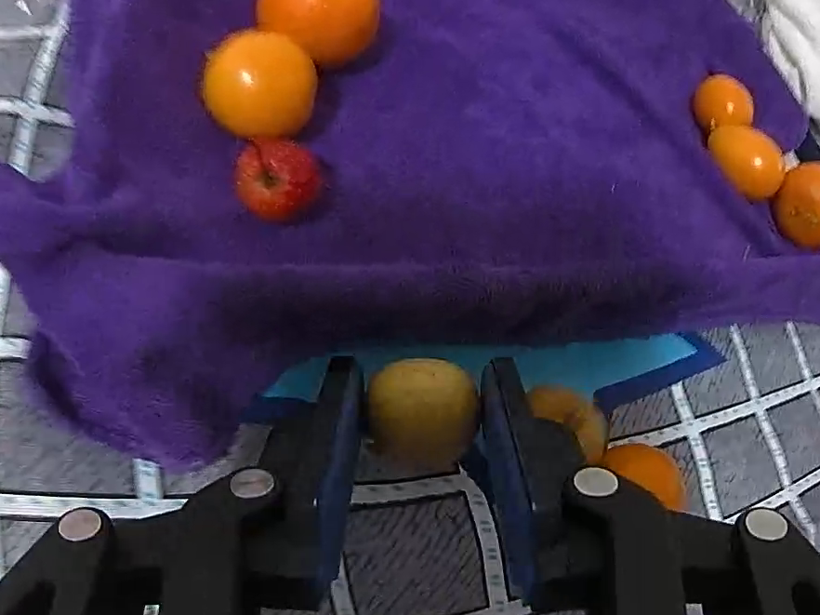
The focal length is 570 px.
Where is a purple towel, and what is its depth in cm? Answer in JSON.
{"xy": [476, 105], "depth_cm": 21.3}
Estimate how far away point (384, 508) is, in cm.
13.0
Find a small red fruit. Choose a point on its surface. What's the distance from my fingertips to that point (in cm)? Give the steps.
Where the fingertips would meet: pixel (418, 377), depth ≈ 13.1 cm
Small red fruit: pixel (279, 179), depth ≈ 14.7 cm
Ahead = object depth - fingertip depth = 14.7 - 13.1 = 1.6 cm
Right of the fingertips ≈ -3.7 cm
Down from the fingertips ≈ -4.8 cm
Total distance = √(ahead² + right² + down²) = √(1.6² + (-3.7)² + (-4.8)²) = 6.3 cm
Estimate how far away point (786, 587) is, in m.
0.050
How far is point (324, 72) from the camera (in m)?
0.195
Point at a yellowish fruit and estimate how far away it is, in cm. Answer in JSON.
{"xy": [419, 413], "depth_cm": 10.8}
